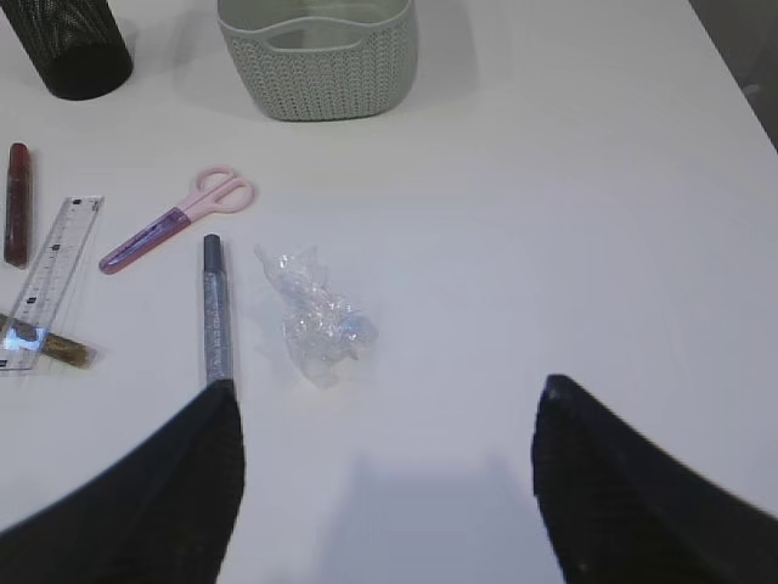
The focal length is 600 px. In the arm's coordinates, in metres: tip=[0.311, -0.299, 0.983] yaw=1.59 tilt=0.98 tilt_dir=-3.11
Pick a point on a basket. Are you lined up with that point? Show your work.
Basket: pixel (314, 60)
Spot straight below the gripper: (389, 546)
Error right in the image ≈ -0.050 m
Error up in the image ≈ 0.330 m
Image right, in the arm's axes = (cos(yaw), sin(yaw)) = (cos(1.59), sin(1.59)) = (-0.019, 1.000)
Image up, in the arm's axes = (-sin(yaw), cos(yaw)) = (-1.000, -0.019)
Move = error right · image right + error up · image up = -0.050 · (-0.019, 1.000) + 0.330 · (-1.000, -0.019) = (-0.329, -0.056) m
Target = tip + move = (0.311, -0.299) + (-0.329, -0.056) = (-0.018, -0.355) m
Distance to move = √((-0.329)² + (-0.056)²) = 0.334 m
Lined up (within 0.02 m)? 0.334 ≥ 0.02, so no
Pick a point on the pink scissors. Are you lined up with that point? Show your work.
Pink scissors: pixel (203, 201)
Spot straight below the gripper: (389, 546)
Error right in the image ≈ -0.135 m
Error up in the image ≈ 0.244 m
Image right, in the arm's axes = (cos(yaw), sin(yaw)) = (cos(1.59), sin(1.59)) = (-0.019, 1.000)
Image up, in the arm's axes = (-sin(yaw), cos(yaw)) = (-1.000, -0.019)
Move = error right · image right + error up · image up = -0.135 · (-0.019, 1.000) + 0.244 · (-1.000, -0.019) = (-0.241, -0.140) m
Target = tip + move = (0.311, -0.299) + (-0.241, -0.140) = (0.070, -0.439) m
Distance to move = √((-0.241)² + (-0.140)²) = 0.279 m
Lined up (within 0.02 m)? 0.279 ≥ 0.02, so no
